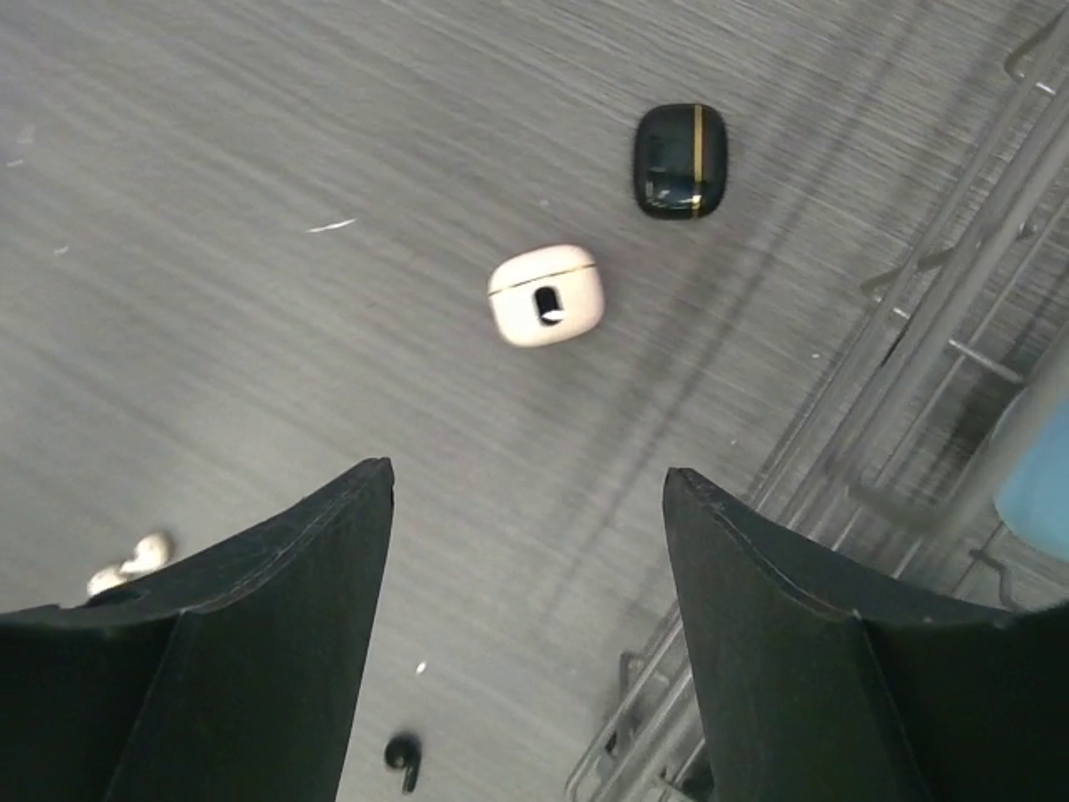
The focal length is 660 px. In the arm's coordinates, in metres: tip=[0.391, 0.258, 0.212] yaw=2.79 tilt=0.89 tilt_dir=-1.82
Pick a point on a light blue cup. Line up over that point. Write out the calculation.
Light blue cup: at (1033, 497)
Going straight down, the gripper lands at: (575, 440)
Error right in the image ≈ 0.178 m
Error up in the image ≈ -0.016 m
Image right, in the arm's axes = (cos(yaw), sin(yaw)) = (cos(2.79), sin(2.79)) = (-0.939, 0.344)
Image up, in the arm's axes = (-sin(yaw), cos(yaw)) = (-0.344, -0.939)
Move = error right × image right + error up × image up = 0.178 × (-0.939, 0.344) + (-0.016) × (-0.344, -0.939) = (-0.162, 0.076) m
New position = tip + move = (0.391, 0.258) + (-0.162, 0.076) = (0.229, 0.334) m
Length of the move = √((-0.162)² + 0.076²) = 0.179 m
Lined up to begin with (within 0.02 m)? 0.179 ≥ 0.02, so no
